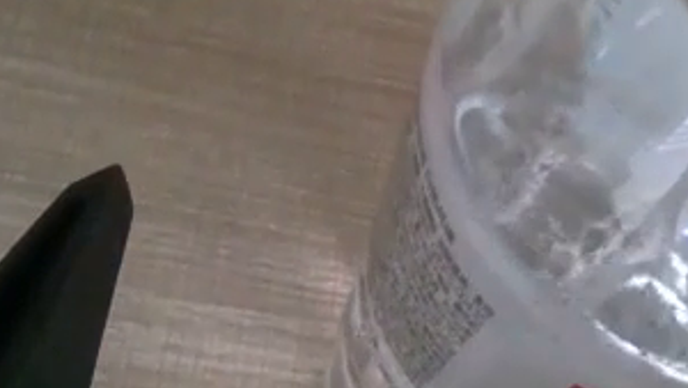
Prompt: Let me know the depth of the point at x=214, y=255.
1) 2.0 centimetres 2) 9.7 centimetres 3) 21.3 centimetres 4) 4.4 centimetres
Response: 3

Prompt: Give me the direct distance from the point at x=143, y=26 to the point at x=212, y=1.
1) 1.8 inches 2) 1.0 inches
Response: 2

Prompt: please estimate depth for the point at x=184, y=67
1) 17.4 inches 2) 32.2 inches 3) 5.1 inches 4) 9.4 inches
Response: 4

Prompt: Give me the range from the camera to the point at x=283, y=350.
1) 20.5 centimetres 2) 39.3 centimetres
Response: 1

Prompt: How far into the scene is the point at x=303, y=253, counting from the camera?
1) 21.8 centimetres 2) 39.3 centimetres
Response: 1

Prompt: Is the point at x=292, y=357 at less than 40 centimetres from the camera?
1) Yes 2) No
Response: 1

